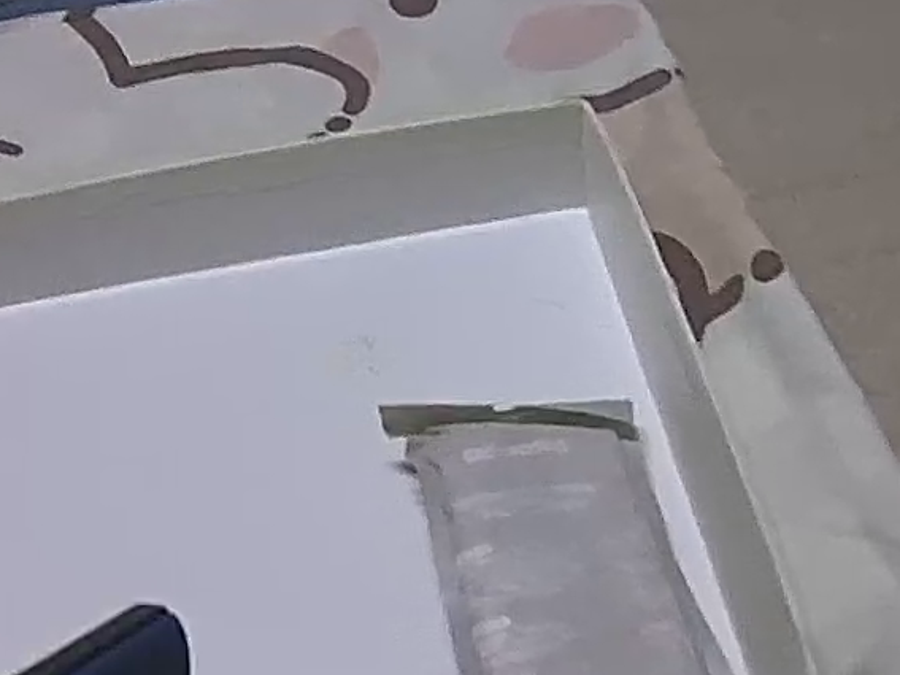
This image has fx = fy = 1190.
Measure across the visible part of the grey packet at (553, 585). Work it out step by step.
True size ≈ 6.6 cm
Endpoints: (447, 612), (673, 556)
Size in the image = √((673 − 447)² + (612 − 556)²) = 233 px
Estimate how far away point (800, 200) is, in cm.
49.1
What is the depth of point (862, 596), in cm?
32.2
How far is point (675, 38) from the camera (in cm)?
57.9
